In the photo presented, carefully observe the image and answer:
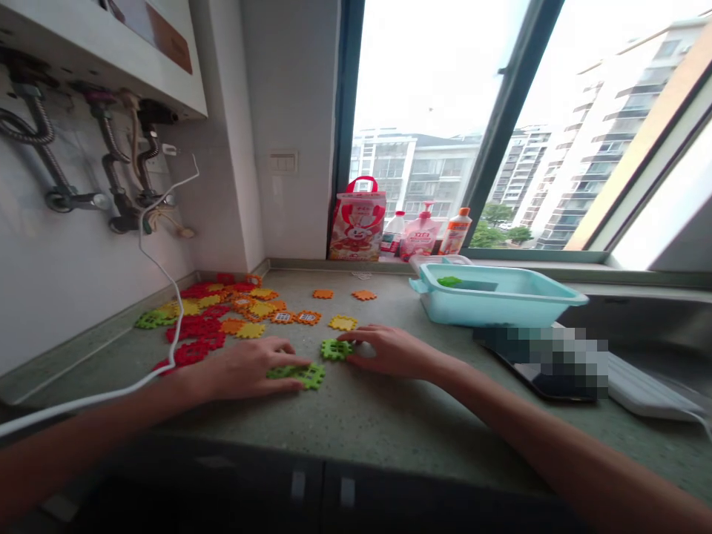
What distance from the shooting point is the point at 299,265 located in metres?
0.810

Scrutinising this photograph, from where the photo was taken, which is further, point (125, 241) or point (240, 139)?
point (240, 139)

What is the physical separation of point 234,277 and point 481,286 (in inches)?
25.44

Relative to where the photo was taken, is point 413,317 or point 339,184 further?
point 339,184

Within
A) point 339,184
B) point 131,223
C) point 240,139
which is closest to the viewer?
point 131,223

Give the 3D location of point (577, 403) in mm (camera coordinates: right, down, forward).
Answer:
(290, 248, 405)

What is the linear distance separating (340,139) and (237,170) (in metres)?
0.369

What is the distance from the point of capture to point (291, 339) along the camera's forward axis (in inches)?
16.74

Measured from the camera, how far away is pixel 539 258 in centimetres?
107.3

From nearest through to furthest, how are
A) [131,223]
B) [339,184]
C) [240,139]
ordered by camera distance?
[131,223]
[240,139]
[339,184]

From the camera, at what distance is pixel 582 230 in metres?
1.080

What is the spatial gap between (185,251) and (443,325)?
0.692 metres

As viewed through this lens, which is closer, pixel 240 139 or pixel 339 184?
pixel 240 139

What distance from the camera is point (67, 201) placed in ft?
0.801

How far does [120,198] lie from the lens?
31.8cm

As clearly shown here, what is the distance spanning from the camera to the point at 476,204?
851mm

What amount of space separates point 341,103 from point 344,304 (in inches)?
29.12

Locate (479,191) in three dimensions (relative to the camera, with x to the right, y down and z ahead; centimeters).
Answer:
(36.6, -31.3, 83.4)

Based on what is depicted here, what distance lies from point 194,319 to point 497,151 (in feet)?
3.307

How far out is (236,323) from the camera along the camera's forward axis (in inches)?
17.54

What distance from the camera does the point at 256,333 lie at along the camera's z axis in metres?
0.422

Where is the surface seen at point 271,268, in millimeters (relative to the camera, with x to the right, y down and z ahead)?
(-308, 7, 774)

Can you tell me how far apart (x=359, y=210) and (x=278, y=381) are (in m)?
0.590
